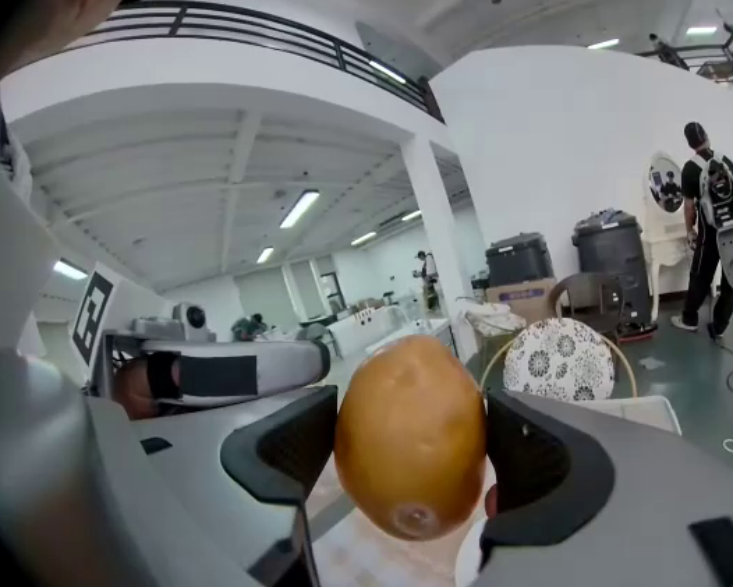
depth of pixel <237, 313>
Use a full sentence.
Pixel <237, 313> is at a depth of 5.197 meters.
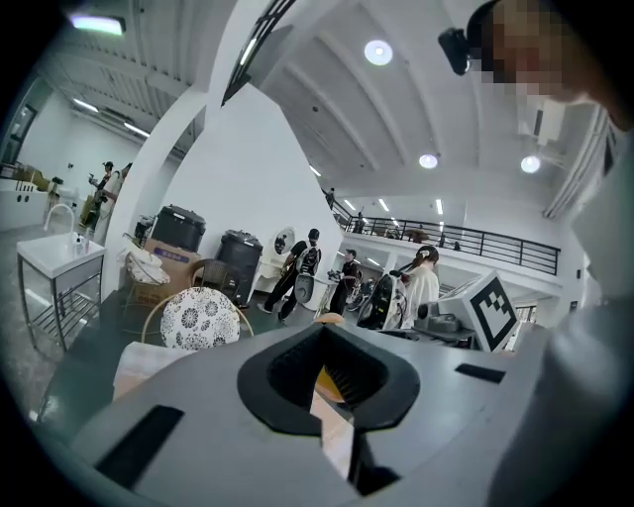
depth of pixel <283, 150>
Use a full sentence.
Pixel <283, 150> is at a depth of 2.498 meters.
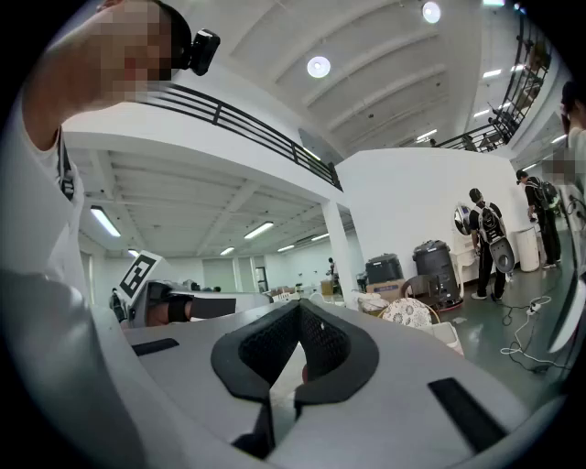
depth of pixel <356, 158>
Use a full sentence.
Pixel <356, 158> is at a depth of 3.083 meters.
